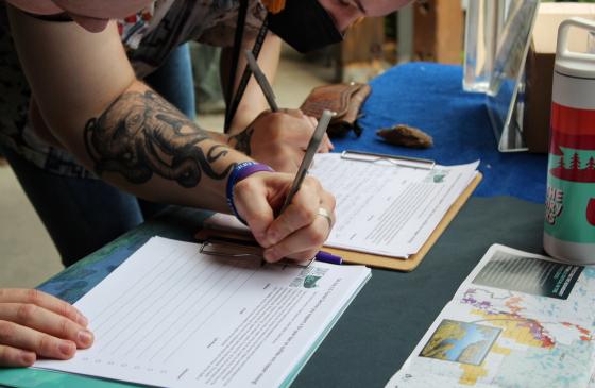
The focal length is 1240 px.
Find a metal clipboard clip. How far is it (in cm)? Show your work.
Position in the image: (241, 251)
Edges: (201, 242), (309, 265)
Apparent size = √((309 − 201)² + (265 − 242)²) = 110 px
Real size ≈ 10.8 cm
Distance from the camera = focal length × real size ÷ apparent size = 1240 × 10.8 ÷ 110 = 121.7 cm
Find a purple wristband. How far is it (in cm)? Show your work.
Position in the image: (239, 176)
Edges: (230, 207), (253, 162)
Apparent size = √((253 − 230)² + (207 − 162)²) = 51 px
Real size ≈ 5.2 cm
Distance from the camera = focal length × real size ÷ apparent size = 1240 × 5.2 ÷ 51 = 126.4 cm
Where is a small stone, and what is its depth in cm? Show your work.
Position in the image: (406, 136)
Edges: (376, 131), (432, 141)
Apparent size = √((432 − 376)² + (141 − 131)²) = 57 px
Real size ≈ 6.7 cm
Distance from the camera = focal length × real size ÷ apparent size = 1240 × 6.7 ÷ 57 = 145.8 cm
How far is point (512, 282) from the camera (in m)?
1.128
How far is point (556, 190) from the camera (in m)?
1.142
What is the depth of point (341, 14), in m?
1.361
